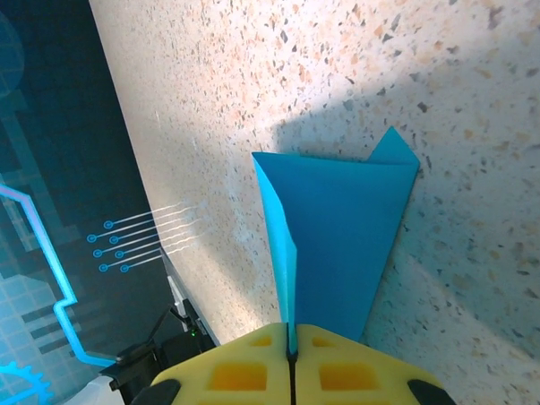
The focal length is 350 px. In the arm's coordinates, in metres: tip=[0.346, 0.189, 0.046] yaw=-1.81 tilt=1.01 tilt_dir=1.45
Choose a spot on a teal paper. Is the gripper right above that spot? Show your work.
Teal paper: pixel (336, 236)
Spot straight below the gripper: (400, 283)
Error right in the image ≈ -0.017 m
Error up in the image ≈ 0.014 m
Image right, in the arm's axes = (cos(yaw), sin(yaw)) = (cos(-1.81), sin(-1.81)) = (-0.237, -0.972)
Image up, in the arm's axes = (-sin(yaw), cos(yaw)) = (0.972, -0.237)
Move = error right * image right + error up * image up = -0.017 * (-0.237, -0.972) + 0.014 * (0.972, -0.237) = (0.018, 0.013) m
Target = tip + move = (0.346, 0.189) + (0.018, 0.013) = (0.364, 0.202) m
Distance to move = sqrt(0.018^2 + 0.013^2) = 0.022 m
Lined up (within 0.02 m)? 0.022 >= 0.02, so no
